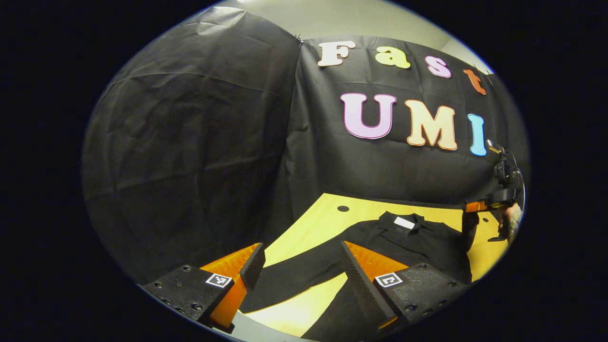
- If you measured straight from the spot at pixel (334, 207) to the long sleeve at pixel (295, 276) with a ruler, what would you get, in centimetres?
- Roughly 36.2 cm.
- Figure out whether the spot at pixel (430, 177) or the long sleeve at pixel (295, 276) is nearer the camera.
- The long sleeve at pixel (295, 276).
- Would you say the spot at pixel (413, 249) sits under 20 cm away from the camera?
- No.
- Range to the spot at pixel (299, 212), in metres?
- Roughly 1.068 m.
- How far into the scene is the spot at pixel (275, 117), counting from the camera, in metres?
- Roughly 0.773 m.
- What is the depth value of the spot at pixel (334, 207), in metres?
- Roughly 0.574 m.
